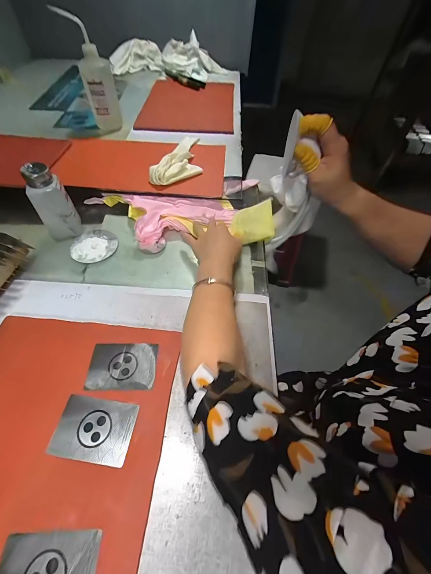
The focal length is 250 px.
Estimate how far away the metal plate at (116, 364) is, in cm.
33.2
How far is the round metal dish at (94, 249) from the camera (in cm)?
47.3
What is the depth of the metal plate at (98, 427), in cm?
29.0
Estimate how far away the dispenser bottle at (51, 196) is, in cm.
44.2
